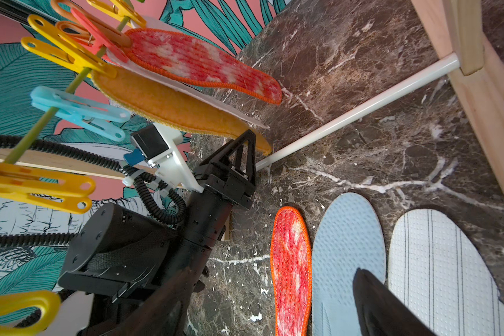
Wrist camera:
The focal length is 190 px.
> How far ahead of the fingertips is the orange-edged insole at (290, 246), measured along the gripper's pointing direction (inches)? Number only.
5.6
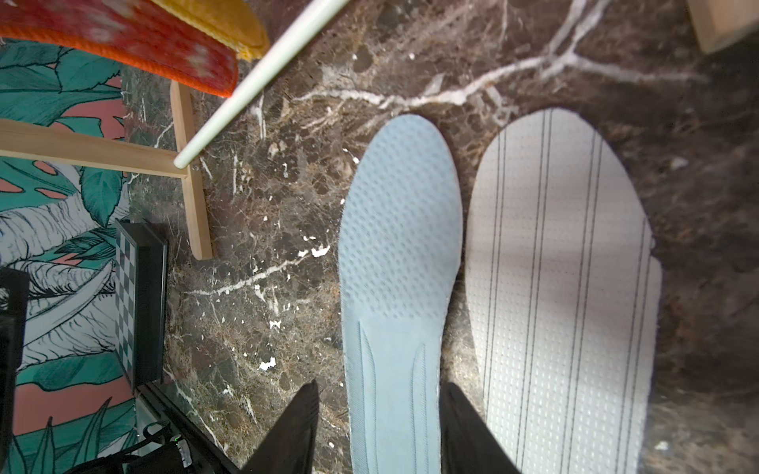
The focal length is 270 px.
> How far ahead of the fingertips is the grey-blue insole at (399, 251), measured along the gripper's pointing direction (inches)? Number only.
3.3
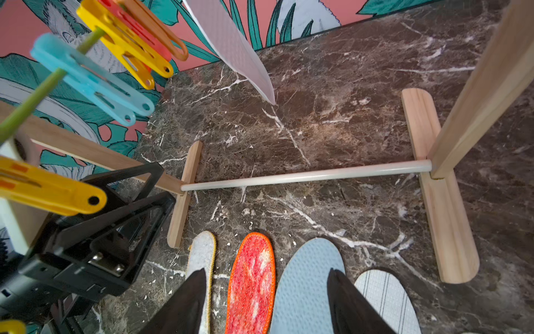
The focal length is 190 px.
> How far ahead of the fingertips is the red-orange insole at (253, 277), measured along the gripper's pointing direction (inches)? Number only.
4.7
